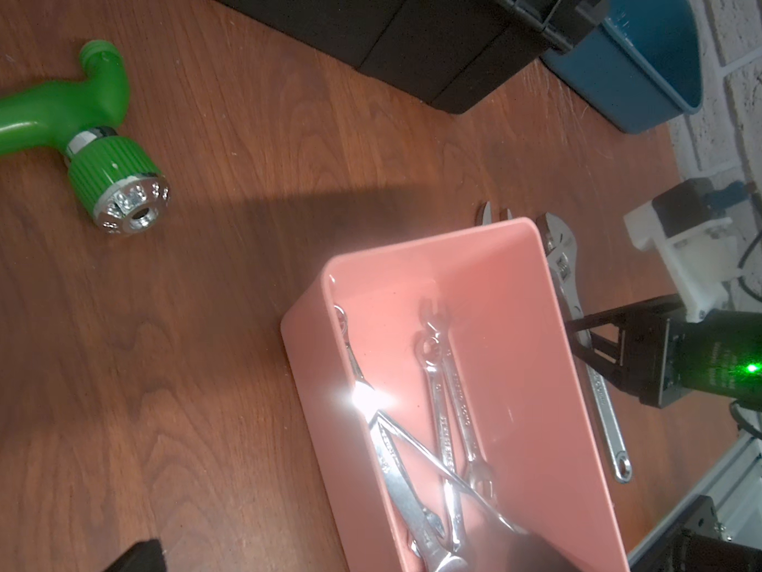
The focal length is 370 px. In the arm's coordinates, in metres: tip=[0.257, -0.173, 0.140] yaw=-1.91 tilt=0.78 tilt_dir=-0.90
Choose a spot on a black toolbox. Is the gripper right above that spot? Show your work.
Black toolbox: at (445, 49)
Where the gripper would land: (234, 465)
Error right in the image ≈ 0.120 m
Error up in the image ≈ 0.259 m
Image right, in the arm's axes = (cos(yaw), sin(yaw)) = (cos(-1.91), sin(-1.91)) = (-0.333, -0.943)
Image up, in the arm's axes = (-sin(yaw), cos(yaw)) = (0.943, -0.333)
Move = error right · image right + error up · image up = 0.120 · (-0.333, -0.943) + 0.259 · (0.943, -0.333) = (0.204, -0.199) m
Target = tip + move = (0.257, -0.173) + (0.204, -0.199) = (0.461, -0.372) m
Distance to move = √(0.204² + (-0.199)²) = 0.285 m
Lined up (within 0.02 m)? 0.285 ≥ 0.02, so no
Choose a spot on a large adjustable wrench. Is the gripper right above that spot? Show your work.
Large adjustable wrench: at (559, 239)
Where the gripper would land: (234, 465)
Error right in the image ≈ 0.310 m
Error up in the image ≈ 0.183 m
Image right, in the arm's axes = (cos(yaw), sin(yaw)) = (cos(-1.91), sin(-1.91)) = (-0.333, -0.943)
Image up, in the arm's axes = (-sin(yaw), cos(yaw)) = (0.943, -0.333)
Move = error right · image right + error up · image up = 0.310 · (-0.333, -0.943) + 0.183 · (0.943, -0.333) = (0.069, -0.353) m
Target = tip + move = (0.257, -0.173) + (0.069, -0.353) = (0.326, -0.526) m
Distance to move = √(0.069² + (-0.353)²) = 0.360 m
Lined up (within 0.02 m)? 0.360 ≥ 0.02, so no
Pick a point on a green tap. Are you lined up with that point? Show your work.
Green tap: at (64, 115)
Where the gripper would land: (234, 465)
Error right in the image ≈ -0.089 m
Error up in the image ≈ 0.153 m
Image right, in the arm's axes = (cos(yaw), sin(yaw)) = (cos(-1.91), sin(-1.91)) = (-0.333, -0.943)
Image up, in the arm's axes = (-sin(yaw), cos(yaw)) = (0.943, -0.333)
Move = error right · image right + error up · image up = -0.089 · (-0.333, -0.943) + 0.153 · (0.943, -0.333) = (0.174, 0.033) m
Target = tip + move = (0.257, -0.173) + (0.174, 0.033) = (0.431, -0.140) m
Distance to move = √(0.174² + 0.033²) = 0.177 m
Lined up (within 0.02 m)? 0.177 ≥ 0.02, so no
